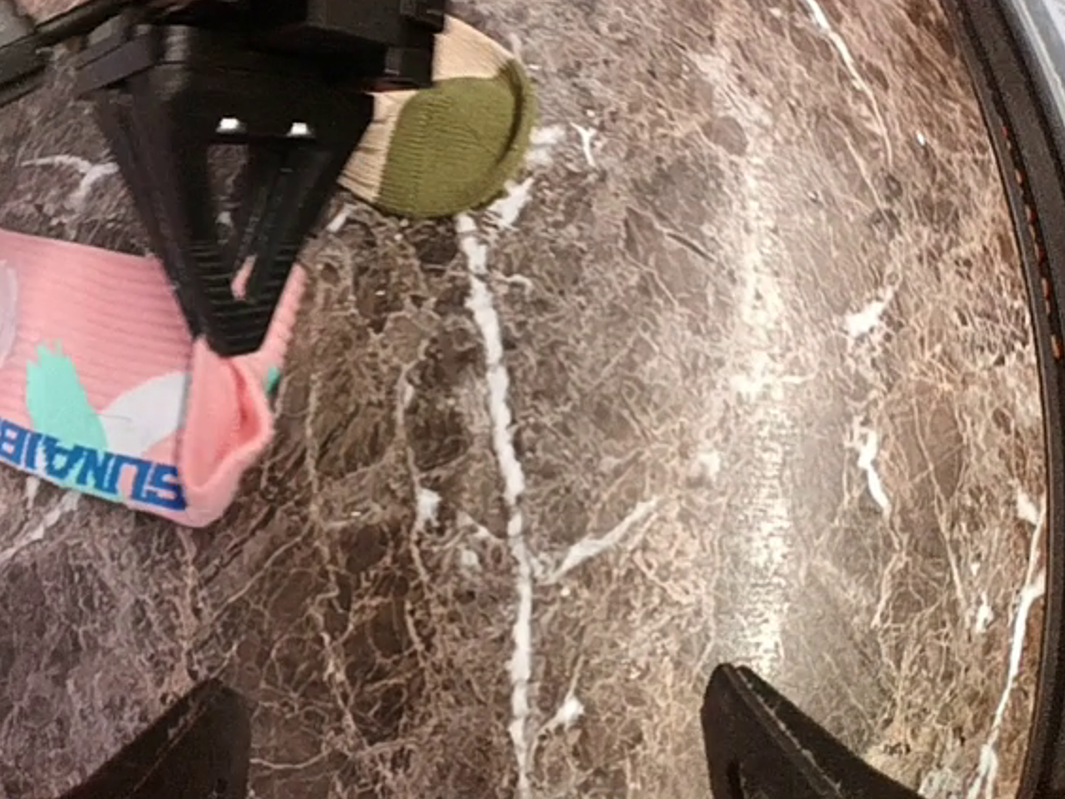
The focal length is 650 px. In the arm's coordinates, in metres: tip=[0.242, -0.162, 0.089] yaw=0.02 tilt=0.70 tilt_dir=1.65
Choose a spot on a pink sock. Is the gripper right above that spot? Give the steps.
Pink sock: pixel (50, 354)
Spot straight below the gripper: (494, 647)
Offset right in the image: about -0.146 m
Offset up in the image: about 0.087 m
Image right, in the arm's axes = (cos(yaw), sin(yaw)) = (cos(0.02), sin(0.02)) = (1.000, 0.020)
Image up, in the arm's axes = (-sin(yaw), cos(yaw)) = (-0.020, 1.000)
Move = offset right * image right + offset up * image up = -0.146 * (1.000, 0.020) + 0.087 * (-0.020, 1.000) = (-0.148, 0.084) m
New position = tip + move = (0.242, -0.162) + (-0.148, 0.084) = (0.094, -0.078) m
Length of the move = sqrt((-0.148)^2 + 0.084^2) = 0.170 m
Lined up (within 0.02 m)? 0.170 >= 0.02, so no
